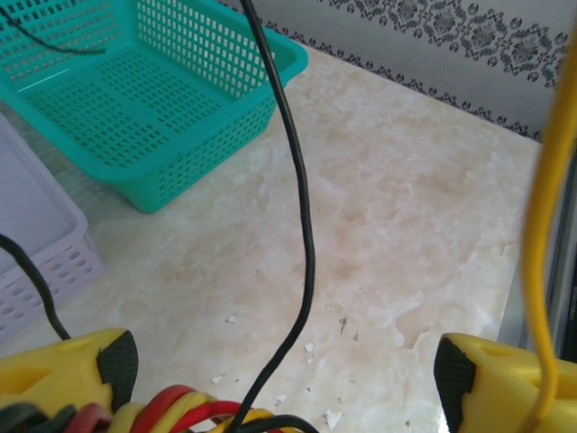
From the fingertips, the distance to the lilac basket at pixel (41, 216) comes to 36.3 cm.
The approach-axis offset between the TCP and the teal basket at pixel (147, 115) is 39.7 cm.
To bring the tool in line with the teal basket at pixel (147, 115), nudge it left.
